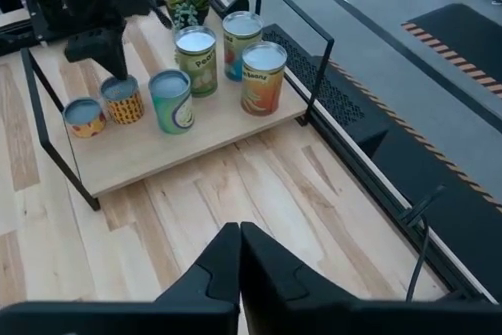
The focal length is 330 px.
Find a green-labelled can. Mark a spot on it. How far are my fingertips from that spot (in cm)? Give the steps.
Where the fingertips would meet: pixel (239, 238), depth ≈ 10.9 cm
Green-labelled can: pixel (169, 84), depth ≈ 51.5 cm
Ahead = object depth − fingertip depth = 51.5 − 10.9 = 40.6 cm
Right of the fingertips ≈ -7.2 cm
Down from the fingertips ≈ -17.4 cm
Distance = √(ahead² + right² + down²) = √(40.6² + (-7.2)² + (-17.4)²) = 44.8 cm
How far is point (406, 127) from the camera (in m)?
1.662
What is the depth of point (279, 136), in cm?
59.6
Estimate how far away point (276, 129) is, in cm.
60.5
